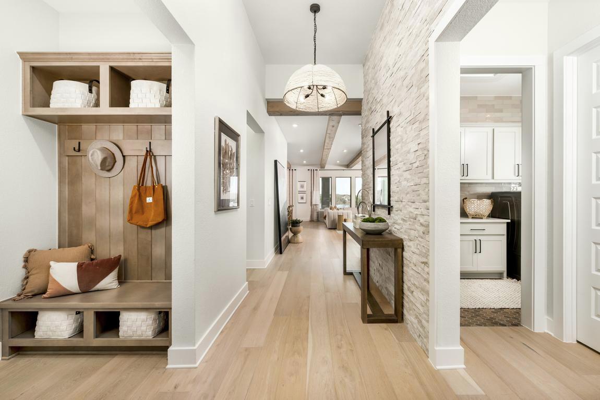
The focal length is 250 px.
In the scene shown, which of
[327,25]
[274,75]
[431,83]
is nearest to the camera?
[431,83]

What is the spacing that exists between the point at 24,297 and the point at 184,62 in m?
1.97

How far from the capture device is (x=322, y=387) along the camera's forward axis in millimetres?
1432

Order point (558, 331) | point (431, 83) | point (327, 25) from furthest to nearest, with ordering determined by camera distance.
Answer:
point (327, 25), point (558, 331), point (431, 83)

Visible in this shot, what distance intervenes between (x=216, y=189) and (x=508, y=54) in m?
2.67

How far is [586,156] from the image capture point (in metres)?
1.82

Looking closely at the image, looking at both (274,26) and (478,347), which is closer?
(478,347)

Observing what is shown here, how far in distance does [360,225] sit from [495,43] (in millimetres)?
1935

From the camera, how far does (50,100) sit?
6.32ft

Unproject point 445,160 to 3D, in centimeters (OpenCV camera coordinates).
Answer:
(94, -25, 159)

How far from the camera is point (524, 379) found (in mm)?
1484

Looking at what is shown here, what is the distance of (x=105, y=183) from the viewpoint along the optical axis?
81.7 inches

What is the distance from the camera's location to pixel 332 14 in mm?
2768

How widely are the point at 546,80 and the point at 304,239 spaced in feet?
18.2

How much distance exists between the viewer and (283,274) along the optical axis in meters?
3.68

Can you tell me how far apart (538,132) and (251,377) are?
9.24 ft

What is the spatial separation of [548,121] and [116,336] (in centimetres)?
369

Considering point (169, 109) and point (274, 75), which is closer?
point (169, 109)

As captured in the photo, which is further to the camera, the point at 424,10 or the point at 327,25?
the point at 327,25

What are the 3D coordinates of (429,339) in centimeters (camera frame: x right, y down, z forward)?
(88, 95, 168)

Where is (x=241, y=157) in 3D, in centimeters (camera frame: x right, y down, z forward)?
(-66, -48, 279)

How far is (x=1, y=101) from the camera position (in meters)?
1.68

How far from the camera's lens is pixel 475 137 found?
12.6 feet
